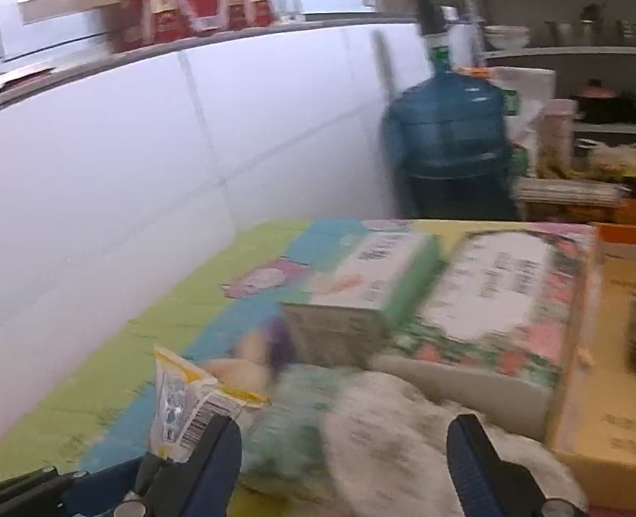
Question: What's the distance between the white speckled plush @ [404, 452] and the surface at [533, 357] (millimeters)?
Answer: 72mm

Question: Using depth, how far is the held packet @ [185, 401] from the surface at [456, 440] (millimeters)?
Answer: 120mm

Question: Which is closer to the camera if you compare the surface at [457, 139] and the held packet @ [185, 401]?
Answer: the held packet @ [185, 401]

